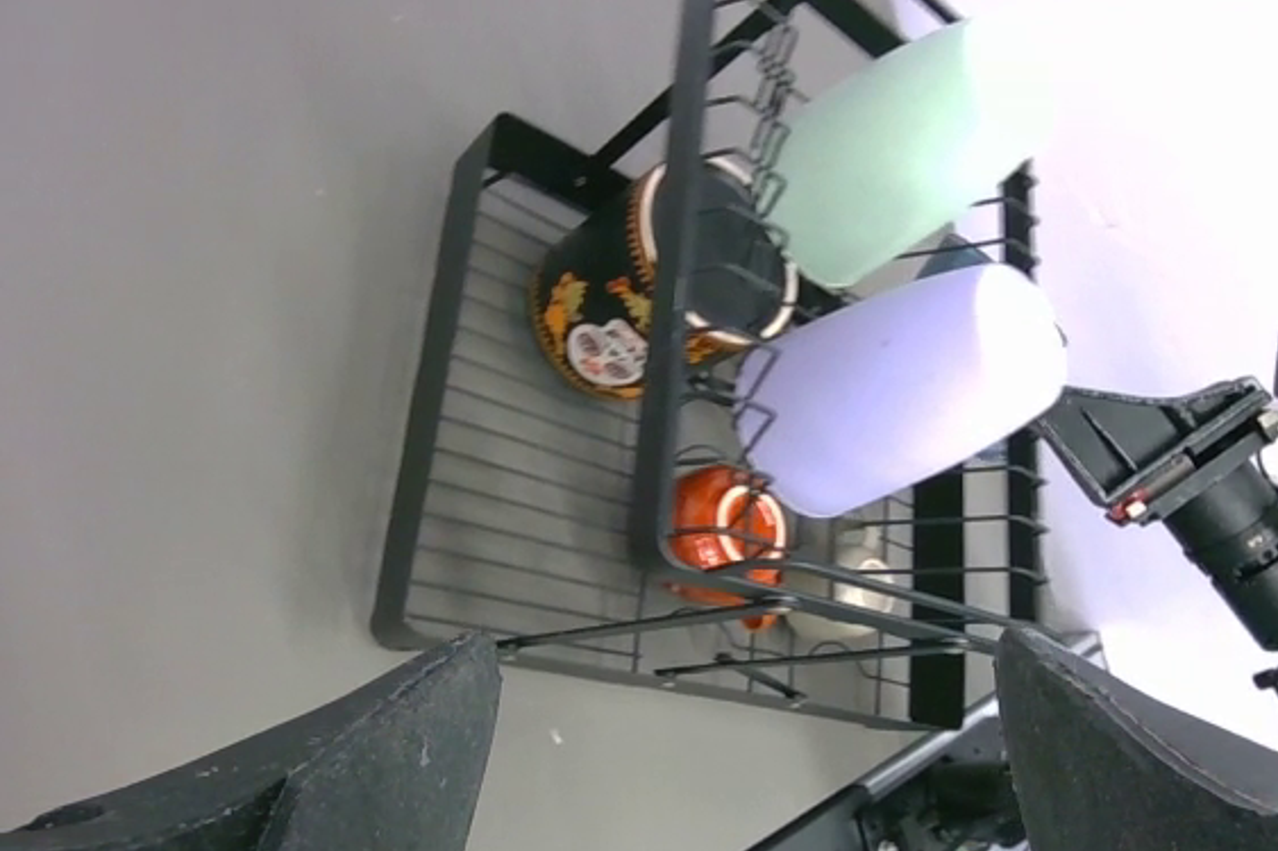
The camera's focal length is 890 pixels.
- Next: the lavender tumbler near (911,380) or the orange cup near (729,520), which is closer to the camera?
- The lavender tumbler, it seems.
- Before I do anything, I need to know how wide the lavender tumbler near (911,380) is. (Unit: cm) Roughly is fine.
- That'd be about 7 centimeters.
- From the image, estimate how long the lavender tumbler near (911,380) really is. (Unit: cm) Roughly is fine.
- It's about 12 centimeters long.
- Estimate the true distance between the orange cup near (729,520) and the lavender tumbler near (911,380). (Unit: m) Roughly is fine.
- ~0.21 meters
